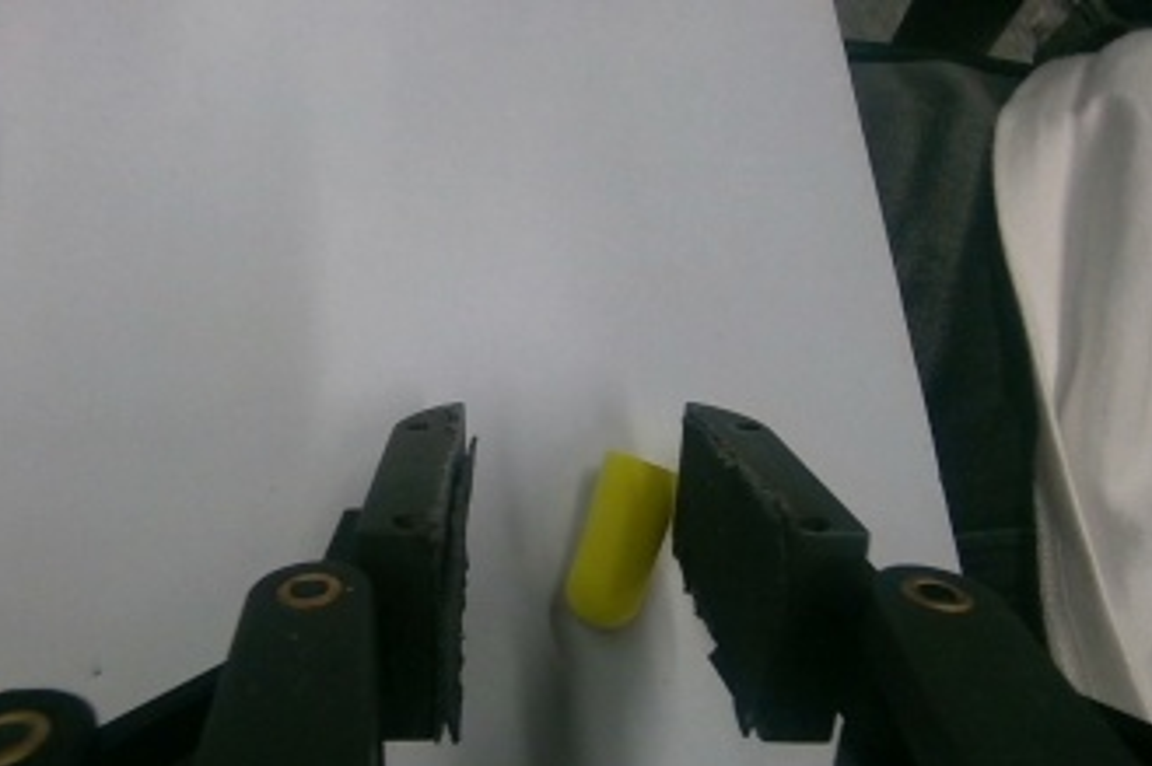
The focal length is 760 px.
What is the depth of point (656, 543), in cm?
11.4
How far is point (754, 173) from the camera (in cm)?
14.1
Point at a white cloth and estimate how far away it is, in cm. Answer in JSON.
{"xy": [1132, 351], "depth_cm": 19.2}
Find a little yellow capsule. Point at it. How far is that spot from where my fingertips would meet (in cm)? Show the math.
Where the fingertips would meet: at (572, 470), depth ≈ 11.4 cm
Little yellow capsule: at (614, 533), depth ≈ 11.4 cm
Forward = object depth − fingertip depth = 11.4 − 11.4 = 0.0 cm
Right of the fingertips ≈ 0.6 cm
Down from the fingertips ≈ 0.9 cm
Straight-line distance = √(forward² + right² + down²) = √(0.0² + 0.6² + 0.9²) = 1.1 cm
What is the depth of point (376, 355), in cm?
12.2
